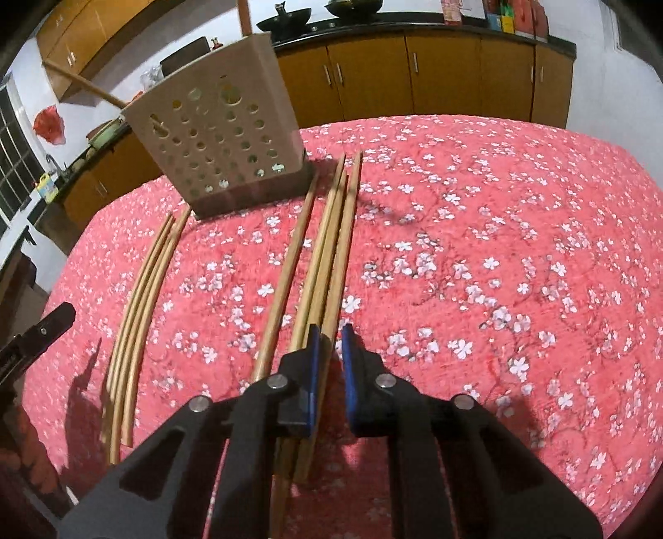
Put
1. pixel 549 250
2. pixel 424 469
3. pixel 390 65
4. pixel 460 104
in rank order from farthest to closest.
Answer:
pixel 460 104 > pixel 390 65 > pixel 549 250 > pixel 424 469

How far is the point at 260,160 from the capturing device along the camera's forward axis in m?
0.189

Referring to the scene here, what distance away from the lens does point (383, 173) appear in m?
0.213

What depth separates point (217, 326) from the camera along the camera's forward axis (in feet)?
0.505

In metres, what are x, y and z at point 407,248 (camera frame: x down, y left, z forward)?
(-0.014, -0.049, 0.158)

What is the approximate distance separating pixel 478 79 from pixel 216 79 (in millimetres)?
1443

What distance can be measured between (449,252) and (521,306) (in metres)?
0.057

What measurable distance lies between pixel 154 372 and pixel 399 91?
1.395 metres

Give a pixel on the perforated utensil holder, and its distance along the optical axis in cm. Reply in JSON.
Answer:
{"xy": [223, 140], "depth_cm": 17.0}

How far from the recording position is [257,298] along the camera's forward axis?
0.527 ft

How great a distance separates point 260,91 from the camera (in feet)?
0.457

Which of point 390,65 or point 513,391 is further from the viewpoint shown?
point 390,65

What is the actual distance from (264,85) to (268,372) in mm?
182

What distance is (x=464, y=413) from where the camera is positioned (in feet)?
0.196

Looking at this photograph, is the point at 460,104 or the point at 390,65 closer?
the point at 390,65

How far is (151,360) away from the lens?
149mm

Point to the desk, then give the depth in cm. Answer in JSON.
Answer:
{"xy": [476, 231], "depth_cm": 15.3}

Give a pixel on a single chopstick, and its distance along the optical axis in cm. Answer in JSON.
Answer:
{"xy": [286, 273], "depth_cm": 16.2}

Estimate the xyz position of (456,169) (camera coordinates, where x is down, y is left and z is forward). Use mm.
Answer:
(-92, -115, 198)

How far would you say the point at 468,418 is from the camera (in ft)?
0.189
